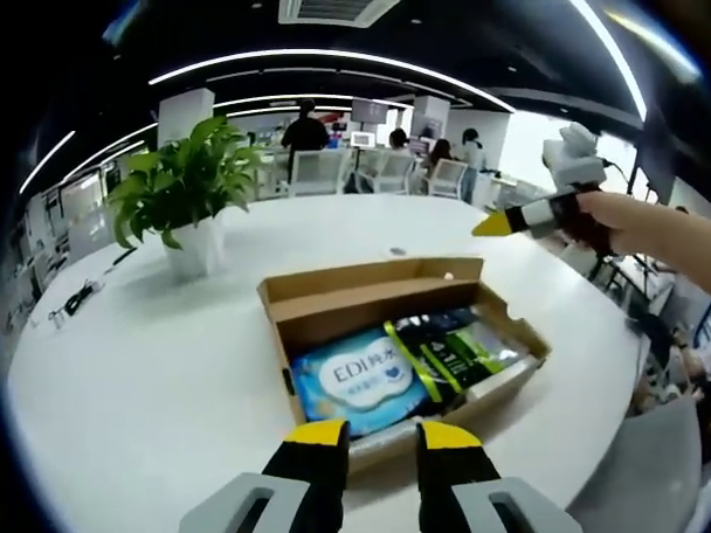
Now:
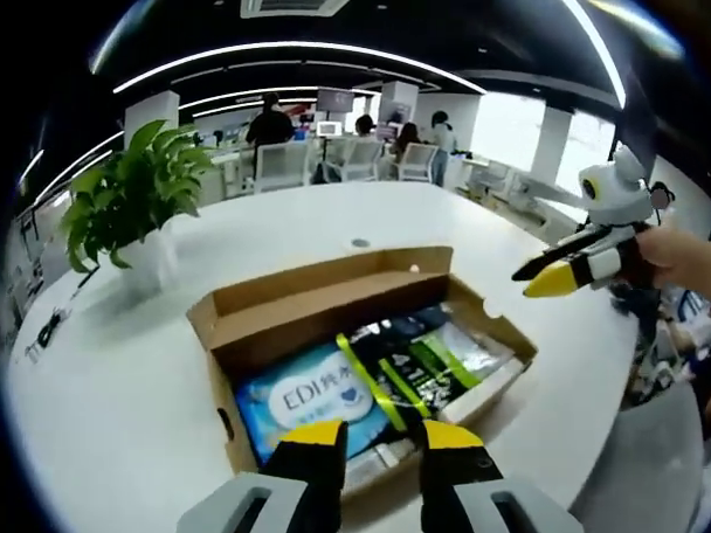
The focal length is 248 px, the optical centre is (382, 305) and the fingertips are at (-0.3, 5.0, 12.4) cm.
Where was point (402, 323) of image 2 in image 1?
[439, 318]
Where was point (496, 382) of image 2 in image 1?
[515, 371]
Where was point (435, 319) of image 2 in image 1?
[466, 318]
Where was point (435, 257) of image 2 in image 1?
[467, 267]
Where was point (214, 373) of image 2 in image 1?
[278, 342]
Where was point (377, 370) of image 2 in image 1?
[419, 353]
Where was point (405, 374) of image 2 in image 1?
[441, 358]
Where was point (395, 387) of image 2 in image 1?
[434, 367]
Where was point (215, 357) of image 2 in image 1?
[278, 329]
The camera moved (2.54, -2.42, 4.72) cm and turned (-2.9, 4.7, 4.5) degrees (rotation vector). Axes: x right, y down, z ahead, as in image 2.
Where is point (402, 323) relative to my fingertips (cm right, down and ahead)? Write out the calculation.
In image 1: (439, 318)
Lens distortion: small
Without the rotation = (439, 318) rotated by (2.9, -4.7, -4.5) degrees = (418, 302)
Disparity in y = 302 − 323 = -21 px
Pixels from centre = 302 − 305 = -3 px
Depth = (focal length × move down − pixels from centre × move ahead) ÷ disparity = (248 × (-2.42) − (-3) × 4.72) ÷ (-21) = (-600.16 − (-14.16)) ÷ (-21) = -586 ÷ (-21) = 27.9 cm
Right of the camera = (x − centre x) × depth ÷ focal length = (402 − 382) × 27.9 ÷ 248 = 2.2 cm
Down from the camera = (y − centre y) × depth ÷ focal length = (323 − 305) × 27.9 ÷ 248 = 2.0 cm
Offset = (right, down, depth) − fingertips = (2.2, 2.0, 27.9) − (-0.3, 5.0, 12.4) = (2.5, -3.0, 15.5) cm
Between the fingers? no
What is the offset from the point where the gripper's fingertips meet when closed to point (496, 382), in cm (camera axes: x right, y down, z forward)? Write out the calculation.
In image 1: (515, 371)
Lens distortion: significant, but it mostly cancels in the depth
Without the rotation = (515, 371) rotated by (2.9, -4.7, -4.5) degrees = (493, 346)
Disparity in y = 346 − 382 = -36 px
Pixels from centre = 346 − 305 = 41 px
Depth = (focal length × move down − pixels from centre × move ahead) ÷ disparity = (248 × (-2.42) − 41 × 4.72) ÷ (-36) = (-600.16 − 193.52) ÷ (-36) = -793.68 ÷ (-36) = 22.0 cm
Right of the camera ≈ 11.2 cm
Down from the camera ≈ 7.7 cm
Offset = (right, down, depth) − fingertips = (11.2, 7.7, 22.0) − (-0.3, 5.0, 12.4) = (11.5, 2.7, 9.6) cm
Between the fingers? no
